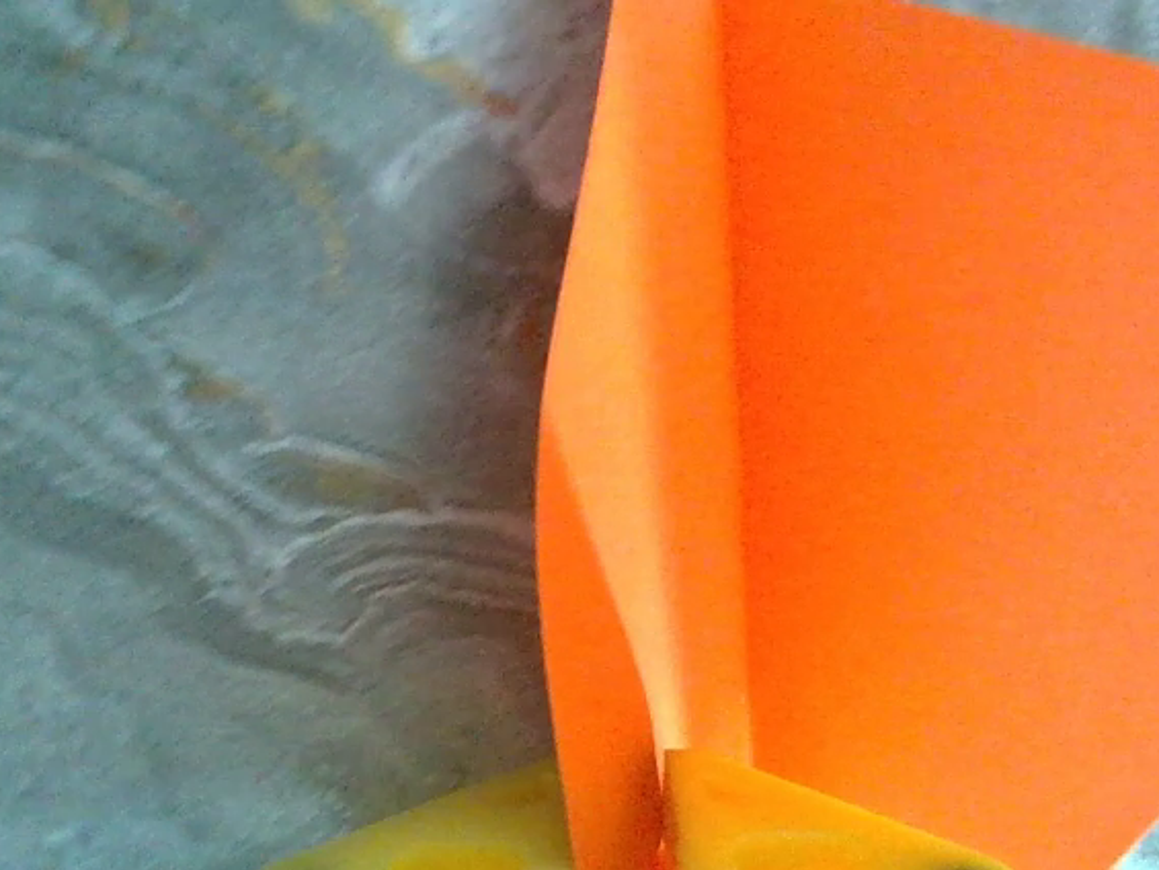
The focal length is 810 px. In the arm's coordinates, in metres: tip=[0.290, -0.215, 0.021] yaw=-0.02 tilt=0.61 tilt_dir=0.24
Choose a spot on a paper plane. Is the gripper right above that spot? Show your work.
Paper plane: at (934, 411)
Where the gripper would land: (594, 766)
Error right in the image ≈ 0.041 m
Error up in the image ≈ 0.042 m
Image right, in the arm's axes = (cos(yaw), sin(yaw)) = (cos(-0.02), sin(-0.02)) = (1.000, -0.020)
Image up, in the arm's axes = (-sin(yaw), cos(yaw)) = (0.020, 1.000)
Move = error right × image right + error up × image up = 0.041 × (1.000, -0.020) + 0.042 × (0.020, 1.000) = (0.042, 0.041) m
New position = tip + move = (0.290, -0.215) + (0.042, 0.041) = (0.332, -0.174) m
Length of the move = √(0.042² + 0.041²) = 0.059 m
Lined up (within 0.02 m)? 0.059 ≥ 0.02, so no
